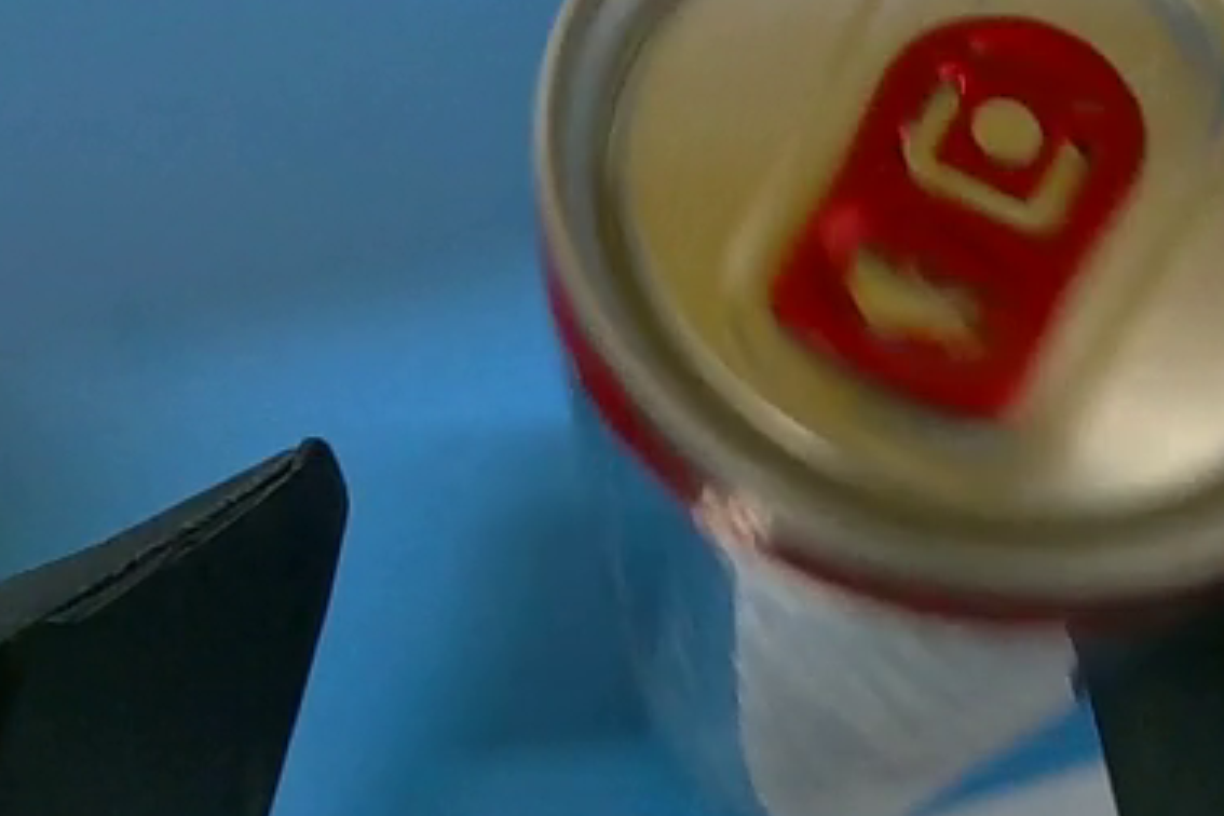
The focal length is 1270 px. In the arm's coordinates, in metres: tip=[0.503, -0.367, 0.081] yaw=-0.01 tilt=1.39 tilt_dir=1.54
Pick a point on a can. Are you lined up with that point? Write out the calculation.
Can: at (1008, 199)
Where the gripper would land, going straight down: (699, 485)
Gap right in the image ≈ 0.011 m
Gap up in the image ≈ -0.018 m, after correcting for the viewing angle (in raw pixels, the point is above the landing spot)
Image right, in the arm's axes = (cos(yaw), sin(yaw)) = (cos(-0.01), sin(-0.01)) = (1.000, -0.010)
Image up, in the arm's axes = (-sin(yaw), cos(yaw)) = (0.010, 1.000)
Move = gap right × image right + gap up × image up = 0.011 × (1.000, -0.010) + (-0.018) × (0.010, 1.000) = (0.011, -0.018) m
Target = tip + move = (0.503, -0.367) + (0.011, -0.018) = (0.514, -0.385) m
Distance to move = √(0.011² + (-0.018)²) = 0.021 m
Lined up (within 0.02 m)? 0.021 ≥ 0.02, so no
